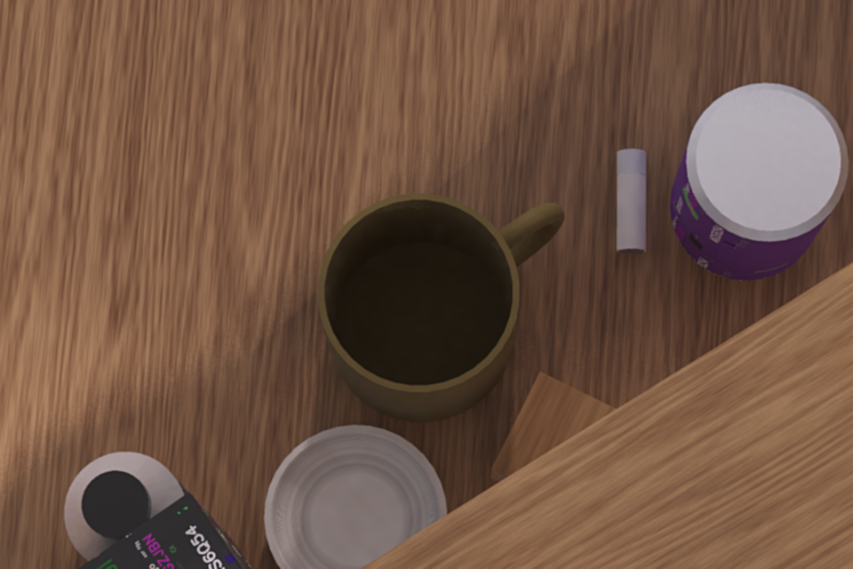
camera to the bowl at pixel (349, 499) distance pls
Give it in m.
1.37 m
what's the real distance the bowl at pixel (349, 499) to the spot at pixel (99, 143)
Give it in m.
0.22 m
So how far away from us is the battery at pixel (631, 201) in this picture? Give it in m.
1.39 m
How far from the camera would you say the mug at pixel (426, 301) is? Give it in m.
1.39 m
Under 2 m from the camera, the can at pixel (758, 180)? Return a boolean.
true
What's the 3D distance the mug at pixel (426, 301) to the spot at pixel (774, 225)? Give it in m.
0.19 m
